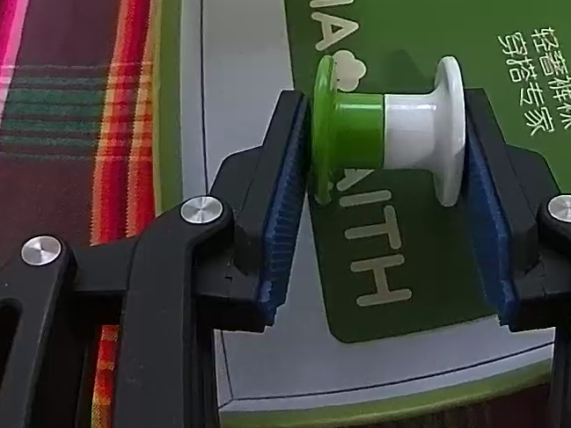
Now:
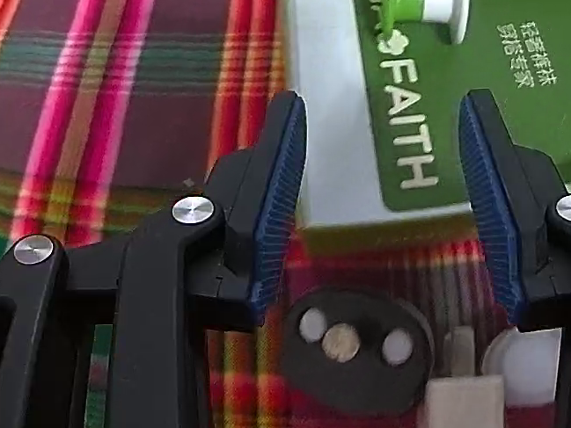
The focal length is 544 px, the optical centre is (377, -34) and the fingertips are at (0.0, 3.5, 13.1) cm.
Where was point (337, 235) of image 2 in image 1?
[267, 416]
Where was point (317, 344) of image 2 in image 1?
out of view
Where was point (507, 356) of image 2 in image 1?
out of view
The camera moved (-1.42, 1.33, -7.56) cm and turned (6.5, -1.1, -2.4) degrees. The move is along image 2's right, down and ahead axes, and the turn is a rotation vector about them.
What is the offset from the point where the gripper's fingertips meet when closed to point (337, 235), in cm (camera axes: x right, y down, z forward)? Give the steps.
Same point in image 1: (267, 416)
Lens distortion: too large to triangulate
Depth by eye ≈ 13.4 cm
Right of the camera ≈ -1.1 cm
Down from the camera ≈ 7.3 cm
Offset = (right, down, depth) − fingertips = (-1.1, 7.3, 13.4) − (0.0, 3.5, 13.1) = (-1.1, 3.8, 0.3) cm
If I closed now, would that point be between the fingertips? no
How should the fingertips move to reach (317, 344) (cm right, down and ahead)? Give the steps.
Same point in image 1: out of view, so can't triangulate
Depth by eye ≈ 12.6 cm
Right of the camera ≈ -1.7 cm
Down from the camera ≈ 10.7 cm
Offset = (right, down, depth) − fingertips = (-1.7, 10.7, 12.6) − (0.0, 3.5, 13.1) = (-1.7, 7.2, -0.5) cm
If I closed now, would that point be between the fingertips? no
